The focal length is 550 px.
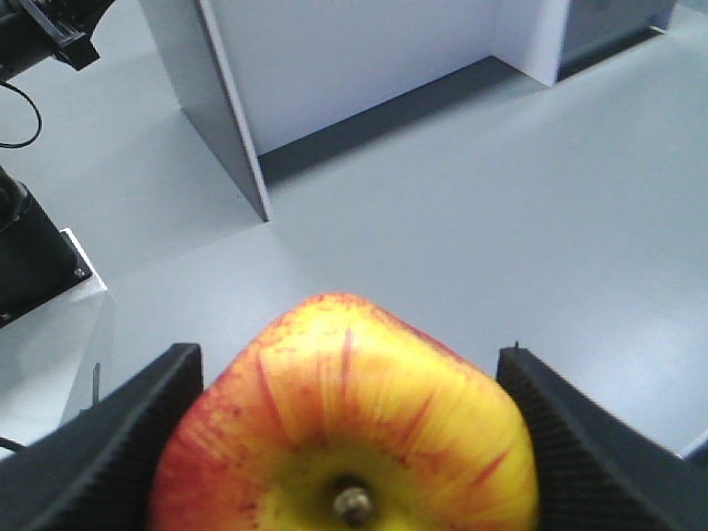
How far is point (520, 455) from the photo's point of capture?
9.2 cm

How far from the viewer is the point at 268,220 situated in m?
1.70

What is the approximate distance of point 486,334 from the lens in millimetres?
1347

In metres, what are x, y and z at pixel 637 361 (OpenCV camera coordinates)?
(0.646, 0.261, 1.258)

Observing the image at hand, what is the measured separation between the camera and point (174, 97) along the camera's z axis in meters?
2.23

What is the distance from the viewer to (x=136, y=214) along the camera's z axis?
5.854 feet

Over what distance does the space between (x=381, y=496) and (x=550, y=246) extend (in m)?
1.52

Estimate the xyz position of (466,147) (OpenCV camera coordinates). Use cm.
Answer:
(37.5, -33.4, 183.4)

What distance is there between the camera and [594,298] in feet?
4.54

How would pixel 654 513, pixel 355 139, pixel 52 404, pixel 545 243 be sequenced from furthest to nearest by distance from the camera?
pixel 355 139
pixel 545 243
pixel 52 404
pixel 654 513

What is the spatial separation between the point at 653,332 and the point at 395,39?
1.26 m

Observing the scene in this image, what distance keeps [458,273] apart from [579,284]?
0.30 meters

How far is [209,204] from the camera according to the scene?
5.838 feet

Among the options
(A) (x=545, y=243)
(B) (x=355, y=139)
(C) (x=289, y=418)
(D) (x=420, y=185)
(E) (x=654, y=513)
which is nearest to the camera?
(E) (x=654, y=513)

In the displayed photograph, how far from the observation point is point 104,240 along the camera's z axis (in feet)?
5.63

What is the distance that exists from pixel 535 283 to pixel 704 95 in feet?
3.47

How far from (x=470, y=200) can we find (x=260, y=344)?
5.310ft

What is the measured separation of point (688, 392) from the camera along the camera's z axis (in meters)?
1.20

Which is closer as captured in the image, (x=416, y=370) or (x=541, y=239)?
(x=416, y=370)

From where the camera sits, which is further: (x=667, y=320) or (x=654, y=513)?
(x=667, y=320)

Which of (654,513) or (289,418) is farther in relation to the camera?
(289,418)

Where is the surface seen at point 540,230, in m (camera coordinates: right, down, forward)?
(0.527, -0.047, 1.555)

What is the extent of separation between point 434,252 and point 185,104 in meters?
1.11
